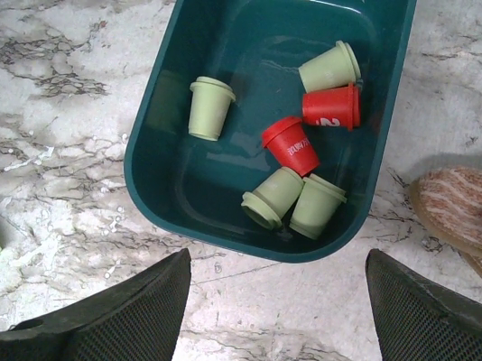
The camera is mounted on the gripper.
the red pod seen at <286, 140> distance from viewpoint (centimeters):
26.4
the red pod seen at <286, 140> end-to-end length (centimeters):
4.4
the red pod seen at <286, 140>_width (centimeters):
2.8
